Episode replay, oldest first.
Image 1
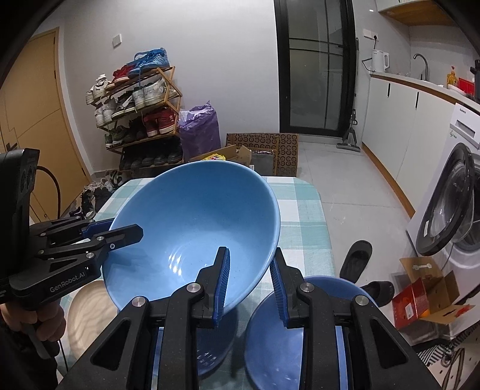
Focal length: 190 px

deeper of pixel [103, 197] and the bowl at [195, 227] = pixel [103, 197]
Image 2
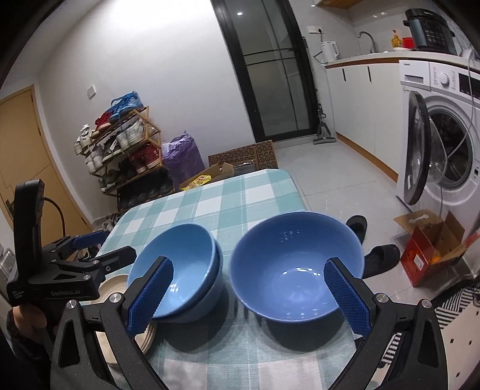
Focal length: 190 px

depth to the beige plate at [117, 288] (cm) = 30.1
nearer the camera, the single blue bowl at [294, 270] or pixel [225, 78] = single blue bowl at [294, 270]
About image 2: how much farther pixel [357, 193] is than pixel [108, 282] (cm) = 76.2
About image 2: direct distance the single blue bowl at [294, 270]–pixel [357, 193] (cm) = 102.1
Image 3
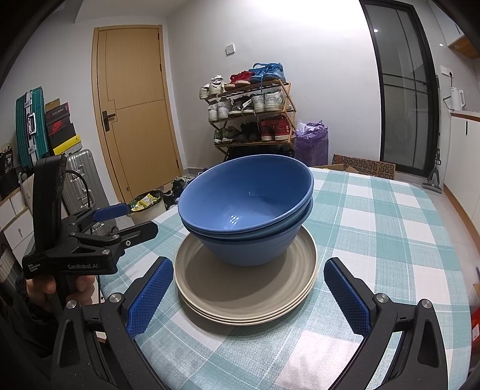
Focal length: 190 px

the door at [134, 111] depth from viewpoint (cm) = 149.5
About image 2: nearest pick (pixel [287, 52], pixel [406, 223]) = pixel [406, 223]
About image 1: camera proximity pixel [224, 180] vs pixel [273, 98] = pixel [224, 180]
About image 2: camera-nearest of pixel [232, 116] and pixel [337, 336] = pixel [337, 336]
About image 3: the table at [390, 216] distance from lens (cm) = 32.1
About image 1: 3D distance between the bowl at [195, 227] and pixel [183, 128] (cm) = 85.8
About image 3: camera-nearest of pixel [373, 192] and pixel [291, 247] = pixel [291, 247]
